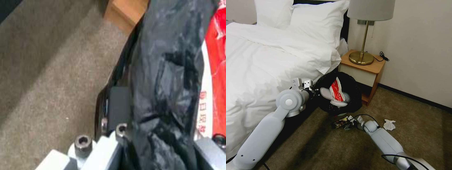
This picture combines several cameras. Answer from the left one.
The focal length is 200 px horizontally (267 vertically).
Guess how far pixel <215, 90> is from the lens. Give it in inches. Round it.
~7 inches
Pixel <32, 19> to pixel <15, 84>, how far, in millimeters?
~167 millimeters
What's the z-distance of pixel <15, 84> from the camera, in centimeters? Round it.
~53 centimeters
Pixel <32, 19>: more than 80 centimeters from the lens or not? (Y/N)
N
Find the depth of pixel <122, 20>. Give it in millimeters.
~679 millimeters
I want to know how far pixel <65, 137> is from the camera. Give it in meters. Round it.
~0.53 meters
